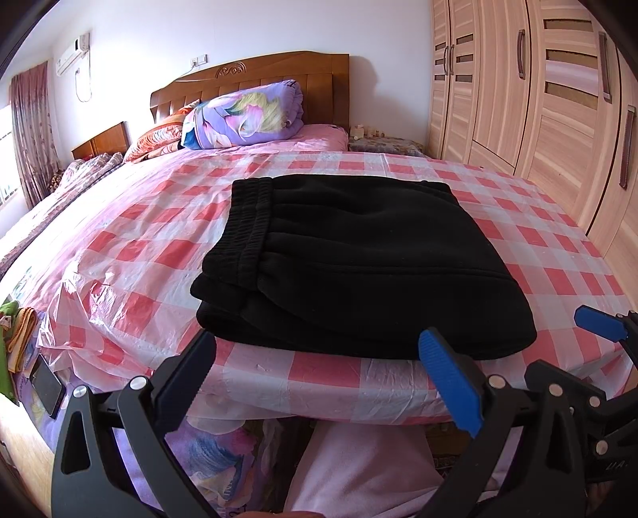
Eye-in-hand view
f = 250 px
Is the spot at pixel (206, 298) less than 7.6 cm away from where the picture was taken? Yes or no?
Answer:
No.
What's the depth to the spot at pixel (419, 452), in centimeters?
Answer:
Approximately 21.2 cm.
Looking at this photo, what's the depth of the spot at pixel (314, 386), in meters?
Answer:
It's roughly 0.180 m from the lens.
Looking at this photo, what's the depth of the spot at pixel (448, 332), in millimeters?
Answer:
About 155 mm.
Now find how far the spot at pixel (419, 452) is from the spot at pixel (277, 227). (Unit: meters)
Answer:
It comes to 0.307 m.
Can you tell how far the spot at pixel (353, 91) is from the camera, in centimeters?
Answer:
I'd say 149.1 cm.
